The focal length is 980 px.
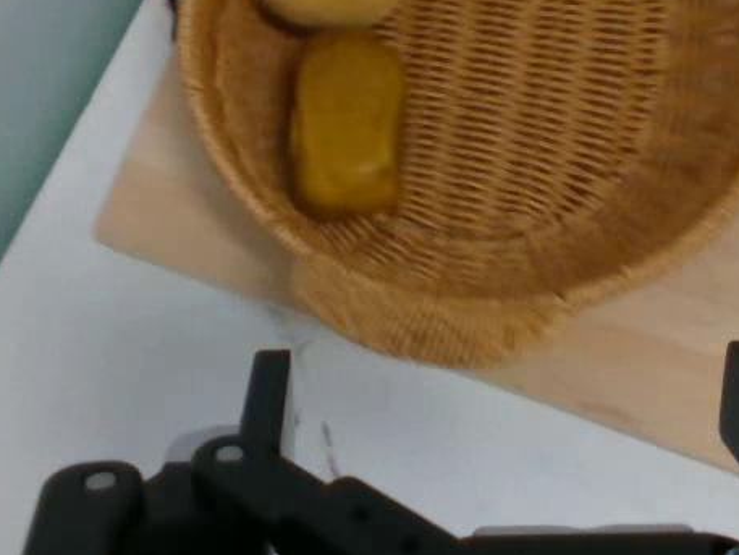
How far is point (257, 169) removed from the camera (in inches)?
17.66

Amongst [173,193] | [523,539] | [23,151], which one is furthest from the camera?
[23,151]

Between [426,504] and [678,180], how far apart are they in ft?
0.608

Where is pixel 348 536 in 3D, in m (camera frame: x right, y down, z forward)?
(-0.002, 0.029, 0.112)

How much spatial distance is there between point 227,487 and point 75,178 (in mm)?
415

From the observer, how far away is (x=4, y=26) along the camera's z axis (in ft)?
2.005

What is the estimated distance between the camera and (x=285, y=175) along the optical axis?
46.0 centimetres

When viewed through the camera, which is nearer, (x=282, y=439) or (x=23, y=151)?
(x=282, y=439)

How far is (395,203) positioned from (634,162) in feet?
0.379

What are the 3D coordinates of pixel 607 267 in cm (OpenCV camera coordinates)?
(9.6, -0.4, 39.9)

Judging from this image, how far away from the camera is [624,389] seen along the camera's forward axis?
446mm

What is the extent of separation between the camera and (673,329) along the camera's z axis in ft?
1.474

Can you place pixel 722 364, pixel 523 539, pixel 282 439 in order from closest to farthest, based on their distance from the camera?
pixel 523 539 → pixel 282 439 → pixel 722 364

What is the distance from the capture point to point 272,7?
46.0 cm

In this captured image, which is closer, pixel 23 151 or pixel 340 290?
pixel 340 290

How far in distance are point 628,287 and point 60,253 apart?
11.20 inches

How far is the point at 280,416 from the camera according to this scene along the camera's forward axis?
147 millimetres

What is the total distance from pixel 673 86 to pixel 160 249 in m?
0.260

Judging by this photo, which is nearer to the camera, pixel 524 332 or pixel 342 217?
pixel 524 332

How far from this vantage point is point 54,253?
0.500 meters

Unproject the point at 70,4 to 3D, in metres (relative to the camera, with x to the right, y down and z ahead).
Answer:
(-0.203, -0.186, 0.660)

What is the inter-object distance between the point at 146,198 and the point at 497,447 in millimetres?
213

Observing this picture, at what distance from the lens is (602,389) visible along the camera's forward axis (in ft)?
1.466
